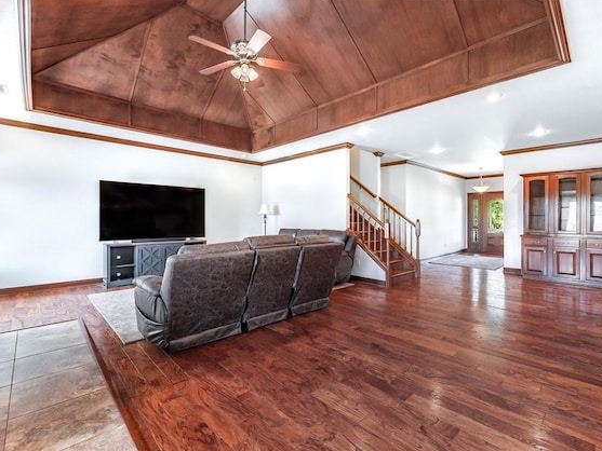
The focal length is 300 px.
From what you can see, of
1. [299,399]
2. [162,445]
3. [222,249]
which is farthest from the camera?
[222,249]

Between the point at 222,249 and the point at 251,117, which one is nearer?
the point at 222,249

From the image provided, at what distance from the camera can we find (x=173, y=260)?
2436 mm

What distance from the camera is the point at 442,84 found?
3631 mm

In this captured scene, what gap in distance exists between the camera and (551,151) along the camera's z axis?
19.3ft

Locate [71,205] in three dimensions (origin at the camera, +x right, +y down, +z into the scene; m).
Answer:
(-3.96, -0.35, 5.35)

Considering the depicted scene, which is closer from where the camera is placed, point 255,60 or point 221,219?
point 255,60

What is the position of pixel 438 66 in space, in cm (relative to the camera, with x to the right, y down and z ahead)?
(172, -199, 367)

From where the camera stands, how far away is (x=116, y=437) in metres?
1.67

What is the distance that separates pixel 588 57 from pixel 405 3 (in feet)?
6.10

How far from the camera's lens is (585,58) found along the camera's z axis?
9.14ft

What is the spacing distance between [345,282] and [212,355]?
340cm

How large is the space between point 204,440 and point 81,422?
30.1 inches

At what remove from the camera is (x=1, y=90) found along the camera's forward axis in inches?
154

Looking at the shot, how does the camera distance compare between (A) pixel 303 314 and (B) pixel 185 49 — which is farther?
(B) pixel 185 49

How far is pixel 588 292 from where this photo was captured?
4.71 metres

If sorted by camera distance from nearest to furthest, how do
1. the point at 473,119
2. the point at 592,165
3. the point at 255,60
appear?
the point at 255,60 < the point at 473,119 < the point at 592,165

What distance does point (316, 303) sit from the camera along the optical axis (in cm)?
387

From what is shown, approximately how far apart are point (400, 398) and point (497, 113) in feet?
13.7

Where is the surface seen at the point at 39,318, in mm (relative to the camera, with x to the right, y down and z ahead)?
(-3069, 1099, 3651)

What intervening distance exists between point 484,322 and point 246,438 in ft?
9.81

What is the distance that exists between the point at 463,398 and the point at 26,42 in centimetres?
485

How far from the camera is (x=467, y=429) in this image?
169 centimetres
